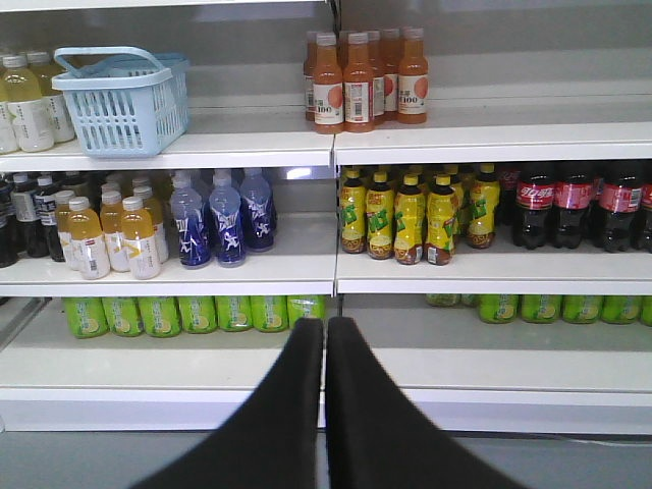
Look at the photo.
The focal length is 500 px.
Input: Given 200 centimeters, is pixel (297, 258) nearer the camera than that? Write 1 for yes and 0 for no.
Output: 1
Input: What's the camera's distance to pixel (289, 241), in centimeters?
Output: approximately 127.7 centimeters
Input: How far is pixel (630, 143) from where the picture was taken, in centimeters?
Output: approximately 93.5 centimeters
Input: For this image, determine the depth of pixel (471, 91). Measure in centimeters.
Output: approximately 124.7 centimeters
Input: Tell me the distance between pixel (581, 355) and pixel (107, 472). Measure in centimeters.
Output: approximately 113.7 centimeters
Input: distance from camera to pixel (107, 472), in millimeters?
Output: approximately 1151 millimeters
